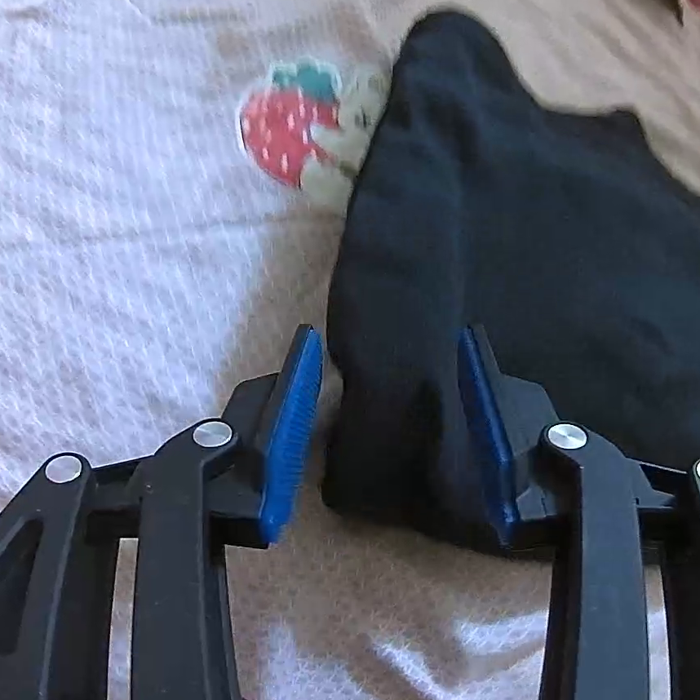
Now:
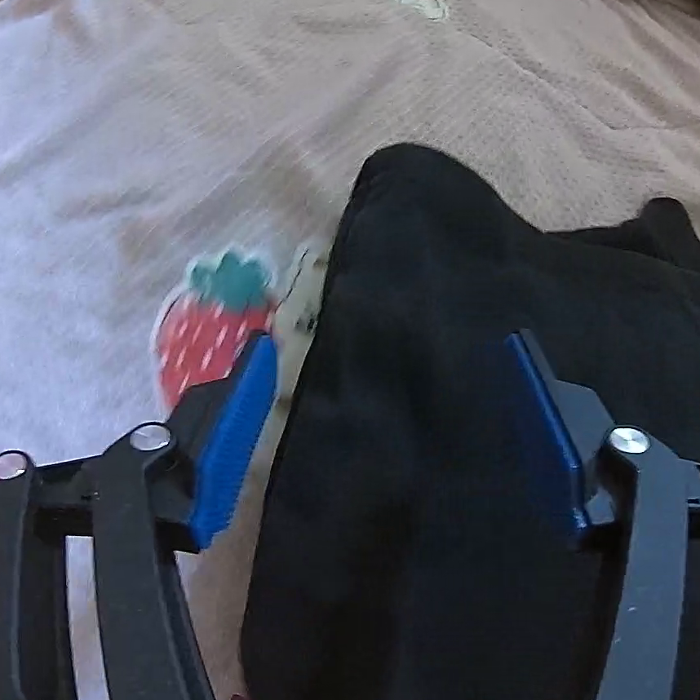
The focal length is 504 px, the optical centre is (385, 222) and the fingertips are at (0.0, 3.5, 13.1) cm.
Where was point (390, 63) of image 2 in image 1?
out of view
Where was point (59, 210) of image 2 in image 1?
[156, 15]
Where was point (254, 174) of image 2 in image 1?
[323, 17]
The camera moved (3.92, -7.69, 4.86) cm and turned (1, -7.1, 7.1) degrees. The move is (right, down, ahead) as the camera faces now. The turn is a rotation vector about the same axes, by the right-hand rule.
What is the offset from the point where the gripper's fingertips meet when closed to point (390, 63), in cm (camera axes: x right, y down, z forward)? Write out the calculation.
In image 1: out of view, so can't triangulate
Depth by eye ≈ 24.6 cm
Right of the camera ≈ 0.2 cm
Down from the camera ≈ -8.0 cm
From the fingertips = (right, down, depth) - fingertips = (0.2, -8.0, 24.6) - (0.0, 3.5, 13.1) = (0.2, -11.5, 11.5) cm
Between the fingers? no
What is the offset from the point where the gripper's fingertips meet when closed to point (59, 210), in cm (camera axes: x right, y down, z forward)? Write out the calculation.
In image 1: (156, 15)
Lens distortion: too large to triangulate
Depth by eye ≈ 17.2 cm
Right of the camera ≈ -13.2 cm
Down from the camera ≈ -0.5 cm
From the fingertips = (right, down, depth) - fingertips = (-13.2, -0.5, 17.2) - (0.0, 3.5, 13.1) = (-13.2, -4.0, 4.1) cm
Between the fingers? no
